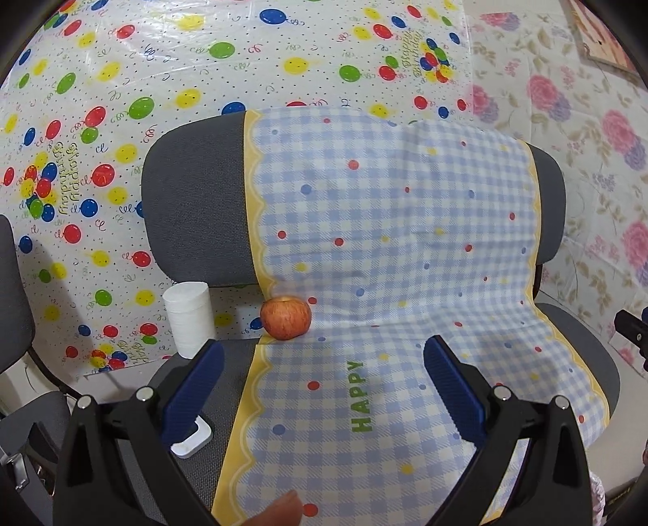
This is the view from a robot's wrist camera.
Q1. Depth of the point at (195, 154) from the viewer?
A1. about 310 millimeters

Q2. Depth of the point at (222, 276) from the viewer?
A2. about 367 millimeters

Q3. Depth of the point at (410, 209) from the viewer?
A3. about 373 millimeters

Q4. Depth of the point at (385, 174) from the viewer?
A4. about 337 millimeters

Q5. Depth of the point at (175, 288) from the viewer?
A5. about 337 millimeters

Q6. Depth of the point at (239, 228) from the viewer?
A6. about 345 millimeters

